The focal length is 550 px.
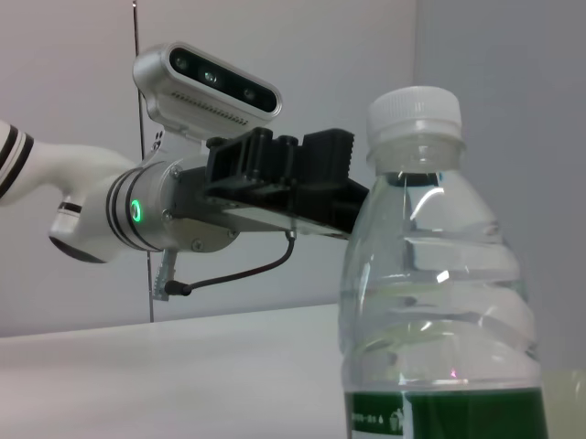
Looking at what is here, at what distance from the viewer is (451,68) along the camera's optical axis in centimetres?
77.4

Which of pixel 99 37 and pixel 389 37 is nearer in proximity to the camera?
pixel 99 37

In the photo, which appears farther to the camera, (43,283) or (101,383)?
(43,283)

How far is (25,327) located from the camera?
28.56 inches

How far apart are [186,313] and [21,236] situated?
9.26 inches

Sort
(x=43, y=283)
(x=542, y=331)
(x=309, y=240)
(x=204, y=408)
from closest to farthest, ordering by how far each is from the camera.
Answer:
(x=204, y=408) → (x=542, y=331) → (x=43, y=283) → (x=309, y=240)

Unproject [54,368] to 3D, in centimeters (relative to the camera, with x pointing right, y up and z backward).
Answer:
(-26.8, -16.1, -61.3)

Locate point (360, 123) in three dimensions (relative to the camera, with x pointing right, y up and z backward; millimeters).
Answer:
(91, 145, -824)

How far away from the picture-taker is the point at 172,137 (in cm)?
36.8

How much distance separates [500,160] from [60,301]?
1.935 ft

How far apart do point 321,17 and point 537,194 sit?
1.233ft

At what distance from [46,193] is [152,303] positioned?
7.93 inches

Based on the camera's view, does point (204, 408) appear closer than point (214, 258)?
Yes

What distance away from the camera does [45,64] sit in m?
0.664

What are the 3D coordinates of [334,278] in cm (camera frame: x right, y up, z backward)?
(5.5, -9.0, -86.6)

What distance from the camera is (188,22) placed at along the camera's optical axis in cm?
71.4

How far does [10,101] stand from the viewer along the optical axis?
0.661 meters

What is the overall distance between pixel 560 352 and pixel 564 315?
42mm

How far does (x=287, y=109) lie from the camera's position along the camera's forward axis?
30.79 inches

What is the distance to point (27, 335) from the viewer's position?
28.73 inches

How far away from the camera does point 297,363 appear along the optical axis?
63.4cm

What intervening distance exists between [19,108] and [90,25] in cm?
13.0

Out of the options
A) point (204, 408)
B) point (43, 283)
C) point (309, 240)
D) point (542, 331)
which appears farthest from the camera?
point (309, 240)
